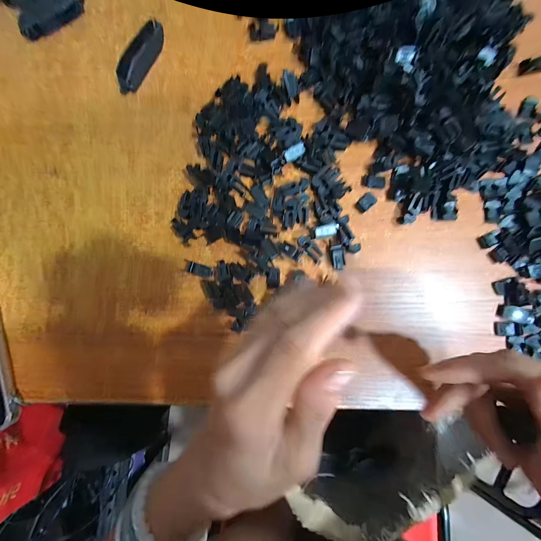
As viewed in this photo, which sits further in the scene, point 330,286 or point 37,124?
point 37,124

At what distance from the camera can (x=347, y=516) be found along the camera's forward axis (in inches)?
11.33

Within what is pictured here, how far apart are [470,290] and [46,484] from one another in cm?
80.0

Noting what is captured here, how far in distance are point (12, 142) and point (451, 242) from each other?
448mm

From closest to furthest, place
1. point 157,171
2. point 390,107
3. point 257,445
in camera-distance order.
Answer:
point 257,445 < point 390,107 < point 157,171

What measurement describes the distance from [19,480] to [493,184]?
0.788m

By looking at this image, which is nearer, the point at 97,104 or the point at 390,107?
the point at 390,107

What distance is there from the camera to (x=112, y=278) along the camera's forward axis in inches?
9.37

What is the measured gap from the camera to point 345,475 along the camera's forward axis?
0.311 m

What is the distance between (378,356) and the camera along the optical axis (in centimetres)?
22.4

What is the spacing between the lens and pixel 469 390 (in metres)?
0.141

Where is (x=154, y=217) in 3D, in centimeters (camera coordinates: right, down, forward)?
(-11.3, -5.1, 24.6)

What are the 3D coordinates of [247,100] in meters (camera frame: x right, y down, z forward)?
(-0.022, -0.164, 0.243)

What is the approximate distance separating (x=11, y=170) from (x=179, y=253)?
0.649 ft

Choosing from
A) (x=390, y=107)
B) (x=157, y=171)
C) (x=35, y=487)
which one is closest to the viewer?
(x=390, y=107)

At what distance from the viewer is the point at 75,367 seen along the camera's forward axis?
0.238 meters

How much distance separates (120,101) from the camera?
0.853 feet

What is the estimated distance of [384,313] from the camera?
227 millimetres

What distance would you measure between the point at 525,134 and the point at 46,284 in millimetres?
471

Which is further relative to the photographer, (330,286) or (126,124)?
(126,124)

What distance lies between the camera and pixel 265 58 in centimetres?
25.8

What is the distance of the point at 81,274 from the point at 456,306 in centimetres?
34.8

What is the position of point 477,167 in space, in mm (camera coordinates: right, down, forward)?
(188, -93, 229)
